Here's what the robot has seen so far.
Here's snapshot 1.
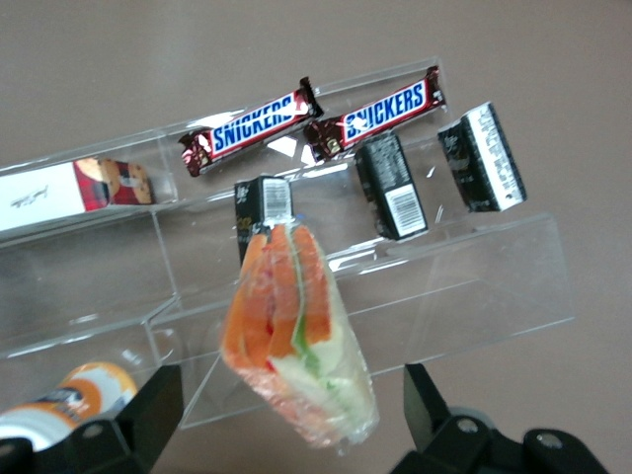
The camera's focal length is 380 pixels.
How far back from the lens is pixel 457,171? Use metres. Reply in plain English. About 0.297 metres.
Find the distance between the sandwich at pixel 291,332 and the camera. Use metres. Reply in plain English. Close to 0.160 metres.
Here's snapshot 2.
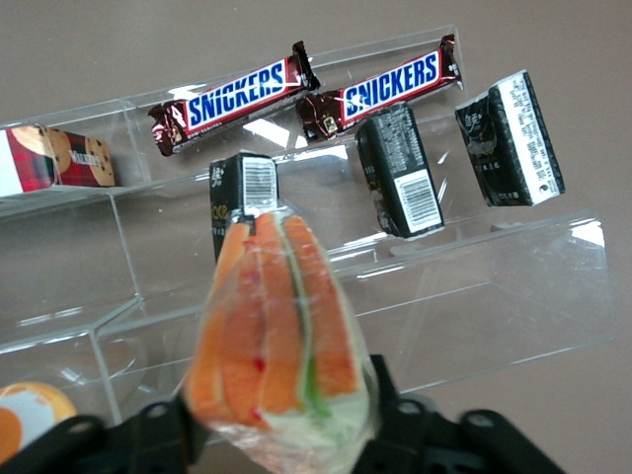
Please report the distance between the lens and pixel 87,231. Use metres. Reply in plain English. Depth: 0.340 metres.
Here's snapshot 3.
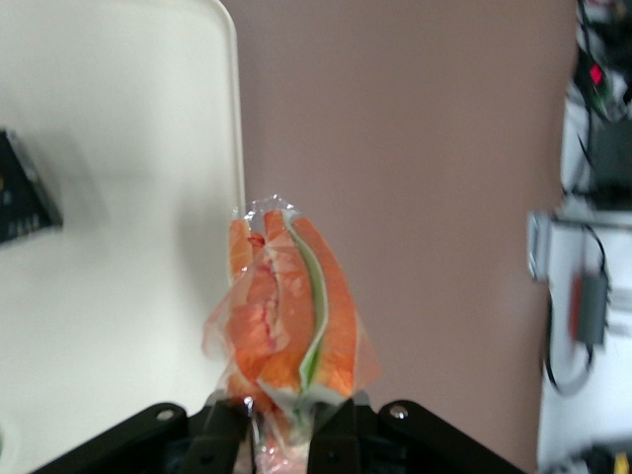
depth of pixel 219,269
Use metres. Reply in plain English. Around 0.332 metres.
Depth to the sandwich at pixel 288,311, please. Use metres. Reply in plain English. That's 0.120 metres.
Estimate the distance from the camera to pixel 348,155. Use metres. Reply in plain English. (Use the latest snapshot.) It's about 0.371 metres away.
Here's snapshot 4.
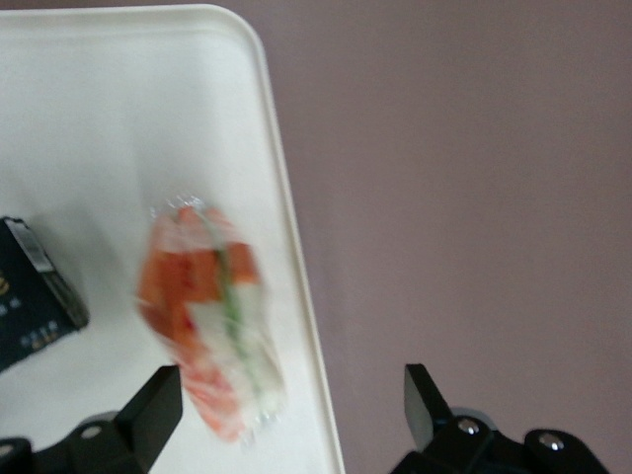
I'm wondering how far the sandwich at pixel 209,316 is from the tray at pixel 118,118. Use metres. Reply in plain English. Just about 0.137 metres.
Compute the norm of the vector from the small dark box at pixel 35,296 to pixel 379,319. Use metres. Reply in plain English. About 0.214 metres.
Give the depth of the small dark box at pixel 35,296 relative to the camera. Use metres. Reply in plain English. Its depth is about 0.198 metres.
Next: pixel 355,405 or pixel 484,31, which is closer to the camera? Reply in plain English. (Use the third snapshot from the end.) The nearer one is pixel 355,405.
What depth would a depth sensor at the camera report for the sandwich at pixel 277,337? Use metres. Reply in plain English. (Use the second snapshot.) The depth is 0.122 metres.
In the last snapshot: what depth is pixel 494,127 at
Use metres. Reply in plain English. It's roughly 0.313 metres from the lens.
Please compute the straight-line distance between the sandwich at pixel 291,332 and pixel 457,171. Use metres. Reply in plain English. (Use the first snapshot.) Somewhere around 0.204 metres.
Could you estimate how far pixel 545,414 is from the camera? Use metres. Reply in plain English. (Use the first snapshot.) Close to 0.421 metres.
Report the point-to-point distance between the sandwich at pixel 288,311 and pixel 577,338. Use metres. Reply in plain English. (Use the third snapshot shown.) About 0.519 metres, straight-line.
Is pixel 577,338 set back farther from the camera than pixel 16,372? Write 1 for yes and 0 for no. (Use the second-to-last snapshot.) 1
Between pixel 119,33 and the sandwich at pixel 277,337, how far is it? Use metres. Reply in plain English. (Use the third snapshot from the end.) I get 0.345 metres.
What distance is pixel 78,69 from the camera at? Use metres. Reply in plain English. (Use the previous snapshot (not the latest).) 0.287 metres.
